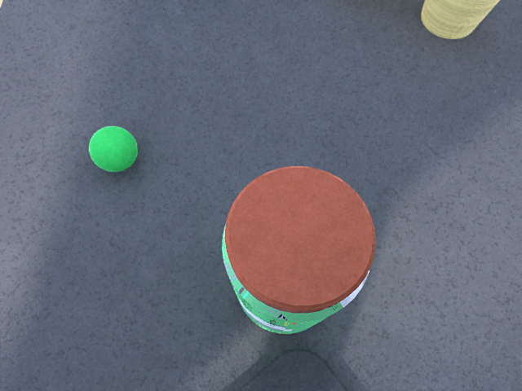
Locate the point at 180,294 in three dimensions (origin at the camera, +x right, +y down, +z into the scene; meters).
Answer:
(-0.064, 0.079, 0.306)

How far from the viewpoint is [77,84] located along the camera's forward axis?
386 millimetres

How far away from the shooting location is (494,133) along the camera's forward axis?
1.190 ft

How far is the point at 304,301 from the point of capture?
0.547ft

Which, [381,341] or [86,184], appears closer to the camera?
[381,341]

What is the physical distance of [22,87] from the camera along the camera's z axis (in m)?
0.385

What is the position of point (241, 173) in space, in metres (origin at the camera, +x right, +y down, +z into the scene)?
(-0.018, -0.020, 0.347)

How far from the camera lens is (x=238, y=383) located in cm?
28.1

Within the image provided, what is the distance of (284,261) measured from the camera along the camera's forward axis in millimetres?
174

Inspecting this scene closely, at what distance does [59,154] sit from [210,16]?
217 mm

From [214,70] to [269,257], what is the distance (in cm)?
27.4

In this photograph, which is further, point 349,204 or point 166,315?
point 166,315

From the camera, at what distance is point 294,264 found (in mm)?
173

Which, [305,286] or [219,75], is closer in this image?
[305,286]

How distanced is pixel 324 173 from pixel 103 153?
0.673ft

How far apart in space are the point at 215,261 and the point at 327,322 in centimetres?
10.1

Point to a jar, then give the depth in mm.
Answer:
(297,248), 176 mm

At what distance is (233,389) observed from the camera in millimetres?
279
